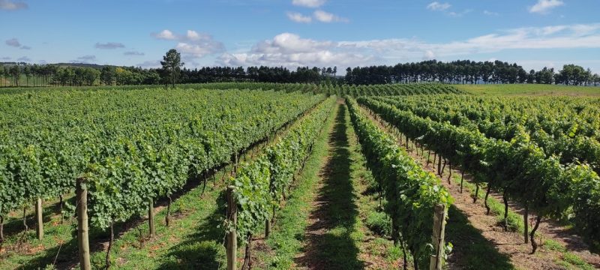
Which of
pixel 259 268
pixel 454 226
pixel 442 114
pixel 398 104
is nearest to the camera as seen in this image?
pixel 259 268

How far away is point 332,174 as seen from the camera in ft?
61.7

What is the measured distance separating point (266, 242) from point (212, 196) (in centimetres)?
538

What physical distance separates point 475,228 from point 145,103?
42360 millimetres

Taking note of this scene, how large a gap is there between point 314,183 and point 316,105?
48.7 meters

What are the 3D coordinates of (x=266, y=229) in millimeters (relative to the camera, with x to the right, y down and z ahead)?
(-993, 2800, 10789)

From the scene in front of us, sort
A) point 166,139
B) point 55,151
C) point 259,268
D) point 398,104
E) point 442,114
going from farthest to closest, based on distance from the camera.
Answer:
point 398,104, point 442,114, point 166,139, point 55,151, point 259,268

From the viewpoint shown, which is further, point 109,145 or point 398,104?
point 398,104

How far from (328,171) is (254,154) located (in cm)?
725

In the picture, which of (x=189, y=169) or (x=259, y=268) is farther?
(x=189, y=169)

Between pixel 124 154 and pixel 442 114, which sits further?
pixel 442 114

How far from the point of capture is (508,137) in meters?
20.4

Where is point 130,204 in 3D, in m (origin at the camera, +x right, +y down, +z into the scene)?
(-4.59, 1.88, 9.85)

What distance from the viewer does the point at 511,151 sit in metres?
11.7

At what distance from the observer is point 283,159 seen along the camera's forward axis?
12672mm

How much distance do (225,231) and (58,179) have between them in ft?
25.1

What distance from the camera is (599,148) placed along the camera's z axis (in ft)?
45.8

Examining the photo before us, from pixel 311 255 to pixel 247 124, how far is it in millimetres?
14928

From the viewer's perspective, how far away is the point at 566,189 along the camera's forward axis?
905cm

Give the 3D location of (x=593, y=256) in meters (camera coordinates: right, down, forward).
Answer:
(7.79, 3.23, 9.62)

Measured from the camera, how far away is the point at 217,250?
9.67 meters

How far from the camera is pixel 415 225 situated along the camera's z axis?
24.4ft

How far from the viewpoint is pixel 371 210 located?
43.2 feet
